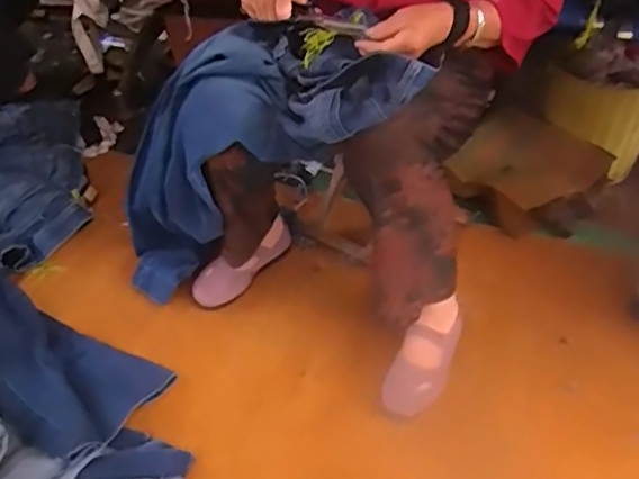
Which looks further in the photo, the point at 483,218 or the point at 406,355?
the point at 483,218

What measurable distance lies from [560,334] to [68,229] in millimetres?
933

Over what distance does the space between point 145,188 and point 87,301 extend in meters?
0.249

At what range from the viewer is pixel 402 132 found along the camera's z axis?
79.1 centimetres

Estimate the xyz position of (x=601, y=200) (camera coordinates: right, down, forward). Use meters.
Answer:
(0.596, -0.082, 1.370)

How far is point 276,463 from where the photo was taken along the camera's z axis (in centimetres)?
97.0

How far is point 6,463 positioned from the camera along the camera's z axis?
91.2cm

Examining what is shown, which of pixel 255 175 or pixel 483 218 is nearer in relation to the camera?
pixel 255 175

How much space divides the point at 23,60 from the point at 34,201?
606 millimetres

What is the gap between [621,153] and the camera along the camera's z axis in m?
1.355

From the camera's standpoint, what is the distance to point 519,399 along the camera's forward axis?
1.001 meters

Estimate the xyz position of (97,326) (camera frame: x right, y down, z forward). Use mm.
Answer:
(-392, 154, 1144)

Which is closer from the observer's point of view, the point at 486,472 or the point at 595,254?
the point at 486,472

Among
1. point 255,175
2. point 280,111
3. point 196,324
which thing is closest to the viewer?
point 280,111

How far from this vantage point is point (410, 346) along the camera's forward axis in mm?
1020

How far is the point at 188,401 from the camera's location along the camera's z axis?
101.1cm

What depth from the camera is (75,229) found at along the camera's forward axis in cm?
127.4

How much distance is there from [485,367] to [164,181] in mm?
589

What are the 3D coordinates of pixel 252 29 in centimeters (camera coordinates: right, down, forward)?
(-10.0, -31.3, 96.7)

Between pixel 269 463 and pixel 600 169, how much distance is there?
0.902 metres

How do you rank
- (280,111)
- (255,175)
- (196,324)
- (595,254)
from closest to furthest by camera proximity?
(280,111) → (255,175) → (196,324) → (595,254)

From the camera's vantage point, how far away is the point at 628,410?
0.977m

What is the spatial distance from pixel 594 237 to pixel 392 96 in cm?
73.2
